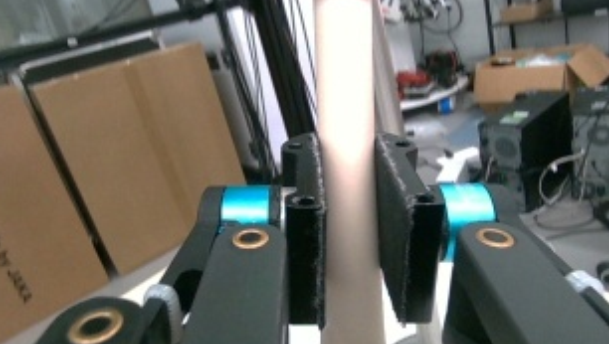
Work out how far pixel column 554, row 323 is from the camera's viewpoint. 0.05 m
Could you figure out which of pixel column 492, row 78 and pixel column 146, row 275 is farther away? Pixel column 492, row 78
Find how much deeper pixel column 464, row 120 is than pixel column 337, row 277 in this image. 2.61 m
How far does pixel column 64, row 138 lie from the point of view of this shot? 1.72 m
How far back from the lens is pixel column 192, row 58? 2.01 m
